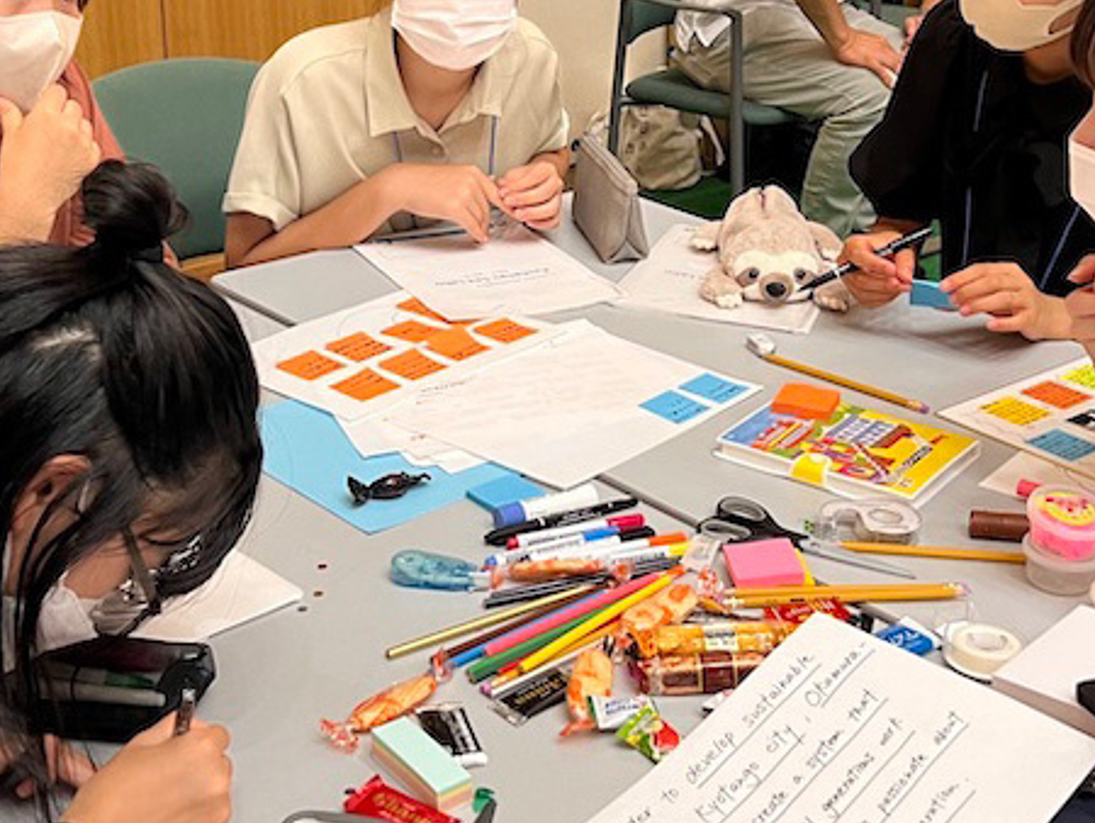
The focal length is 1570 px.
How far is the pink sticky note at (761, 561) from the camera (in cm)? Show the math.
Opposite edges: (724, 567), (805, 561)
Physical size ≈ 6.8 cm
Apparent size = √((805 − 724)² + (567 − 561)²) = 81 px
Depth = focal length × physical size / apparent size = 1570 × 6.8 / 81 = 131.8 cm
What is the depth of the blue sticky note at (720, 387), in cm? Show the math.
Opposite edges: (675, 388), (754, 389)
Physical size ≈ 8.5 cm
Apparent size = √((754 − 675)² + (389 − 388)²) = 79 px
Depth = focal length × physical size / apparent size = 1570 × 8.5 / 79 = 168.9 cm
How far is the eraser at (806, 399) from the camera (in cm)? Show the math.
Opposite edges: (774, 395), (839, 407)
Physical size ≈ 6.9 cm
Apparent size = √((839 − 774)² + (407 − 395)²) = 66 px
Depth = focal length × physical size / apparent size = 1570 × 6.9 / 66 = 164.1 cm
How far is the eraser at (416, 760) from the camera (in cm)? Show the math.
Opposite edges: (379, 725), (466, 812)
Physical size ≈ 8.5 cm
Apparent size = √((466 − 379)² + (812 − 725)²) = 123 px
Depth = focal length × physical size / apparent size = 1570 × 8.5 / 123 = 108.5 cm
